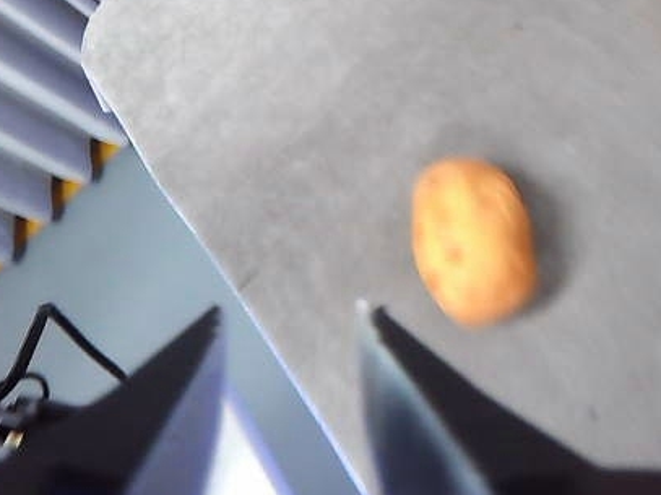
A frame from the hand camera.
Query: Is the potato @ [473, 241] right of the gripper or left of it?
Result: Looks like right.
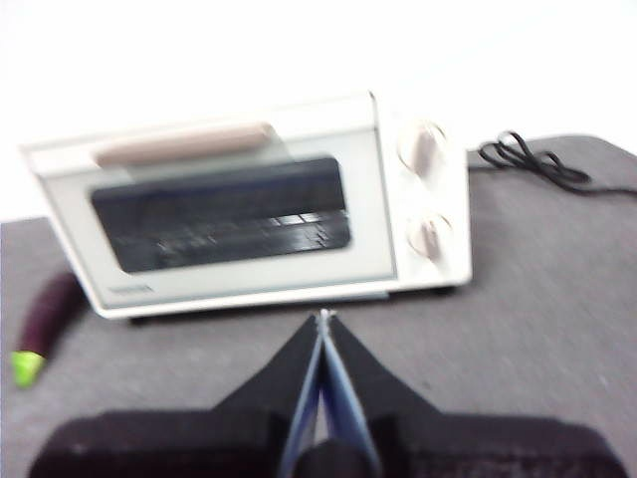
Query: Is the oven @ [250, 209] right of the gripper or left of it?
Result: Looks like left.
